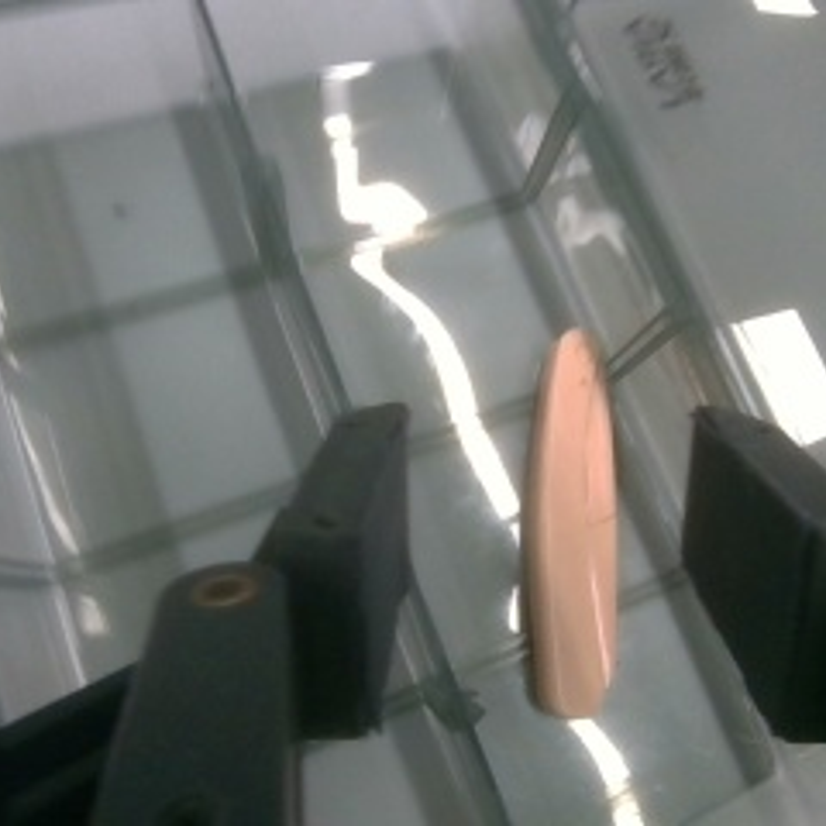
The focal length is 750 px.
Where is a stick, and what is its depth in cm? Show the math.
Location: (573, 517)
Edges: (569, 332), (569, 717)
Size in pixels = 717 - 332 = 385 px
Actual size ≈ 8.0 cm
Distance from the camera = focal length * actual size / size in pixels = 750 * 8.0 / 385 = 15.6 cm
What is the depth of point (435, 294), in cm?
17.3
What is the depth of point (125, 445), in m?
0.153
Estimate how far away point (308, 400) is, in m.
0.161
